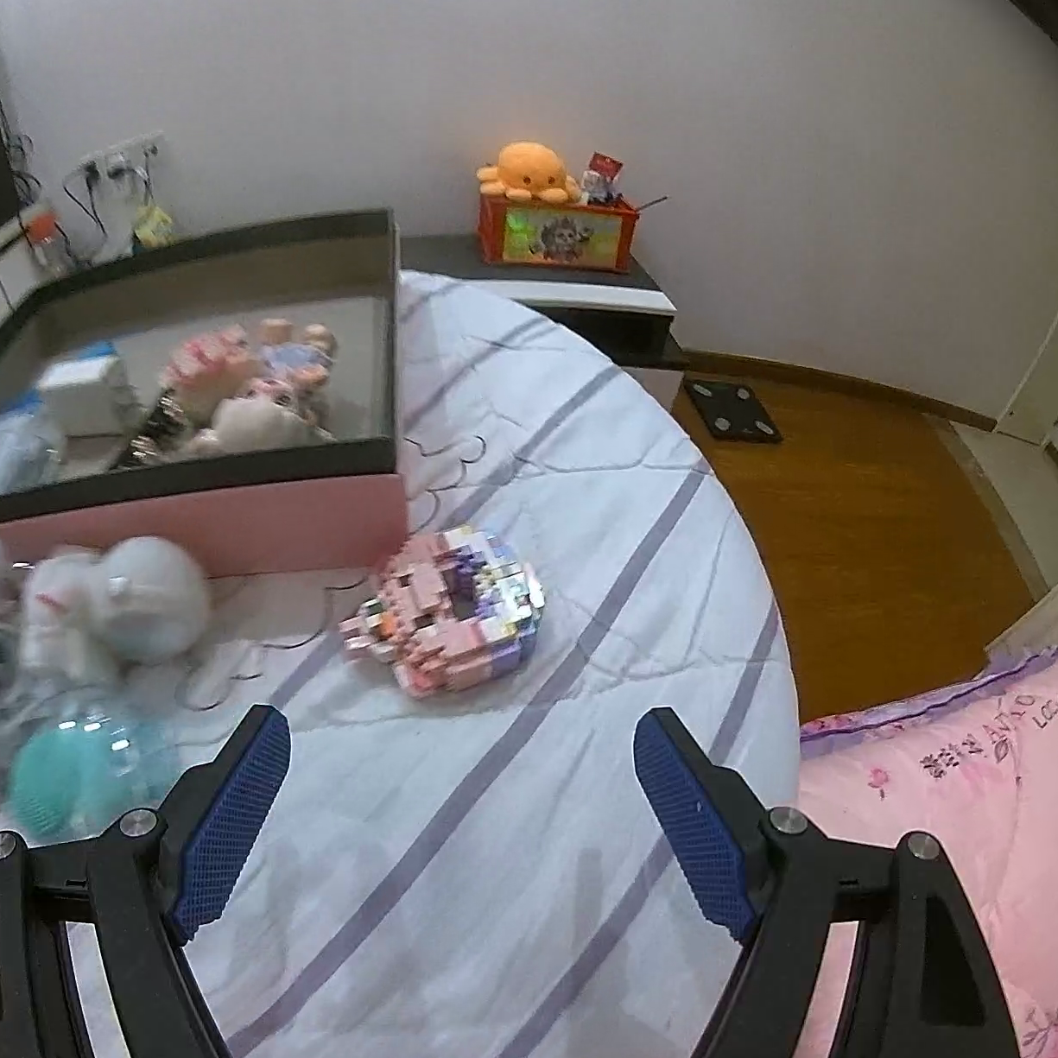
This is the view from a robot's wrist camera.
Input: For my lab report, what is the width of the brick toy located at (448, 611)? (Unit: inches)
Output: 2.0 inches
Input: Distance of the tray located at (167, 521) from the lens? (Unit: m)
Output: 0.159 meters
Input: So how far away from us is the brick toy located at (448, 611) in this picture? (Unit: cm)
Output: 16.0 centimeters
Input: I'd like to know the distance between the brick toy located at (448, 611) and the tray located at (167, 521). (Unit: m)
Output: 0.098 meters
